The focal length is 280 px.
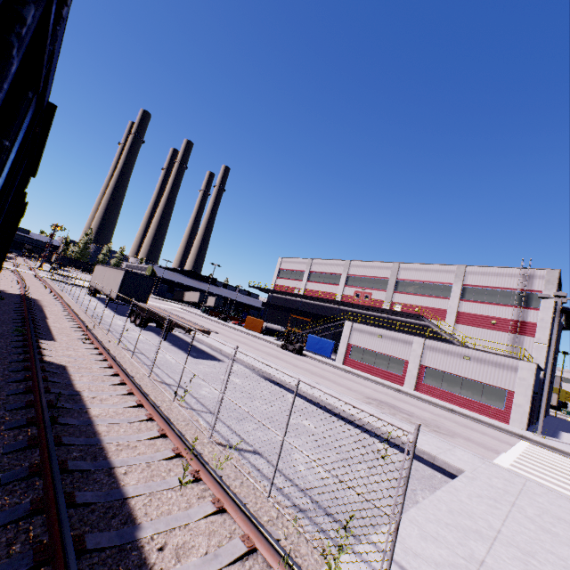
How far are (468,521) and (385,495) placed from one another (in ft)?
5.65

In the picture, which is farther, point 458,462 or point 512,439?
point 512,439

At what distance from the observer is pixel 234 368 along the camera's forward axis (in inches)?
649

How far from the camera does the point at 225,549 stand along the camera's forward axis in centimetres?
356

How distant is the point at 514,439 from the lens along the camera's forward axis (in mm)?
17516

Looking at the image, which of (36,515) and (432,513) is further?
(432,513)

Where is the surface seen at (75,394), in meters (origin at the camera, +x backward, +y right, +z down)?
(-6.66, -4.90, 2.57)

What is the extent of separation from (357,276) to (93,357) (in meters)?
38.4

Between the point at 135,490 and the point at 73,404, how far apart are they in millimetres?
3144

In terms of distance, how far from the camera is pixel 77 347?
34.0ft

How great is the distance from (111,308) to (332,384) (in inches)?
890

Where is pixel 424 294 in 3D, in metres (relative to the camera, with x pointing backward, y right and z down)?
(-36.12, 17.67, 1.19)

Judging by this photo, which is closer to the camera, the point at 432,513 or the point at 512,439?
the point at 432,513

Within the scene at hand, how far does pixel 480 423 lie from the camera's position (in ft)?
64.3

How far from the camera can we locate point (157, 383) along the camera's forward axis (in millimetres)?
9180

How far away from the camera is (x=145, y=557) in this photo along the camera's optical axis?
3.23 metres

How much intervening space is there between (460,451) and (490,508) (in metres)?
4.47

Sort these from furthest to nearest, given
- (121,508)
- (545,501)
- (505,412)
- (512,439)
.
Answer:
(505,412) → (512,439) → (545,501) → (121,508)

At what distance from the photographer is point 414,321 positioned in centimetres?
3603

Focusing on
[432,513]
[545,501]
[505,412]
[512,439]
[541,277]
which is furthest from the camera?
[541,277]

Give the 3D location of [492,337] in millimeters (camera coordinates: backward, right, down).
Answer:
(-30141, 21899, 5604)

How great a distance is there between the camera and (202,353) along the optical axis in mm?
18328

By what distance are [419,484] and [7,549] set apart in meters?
8.90
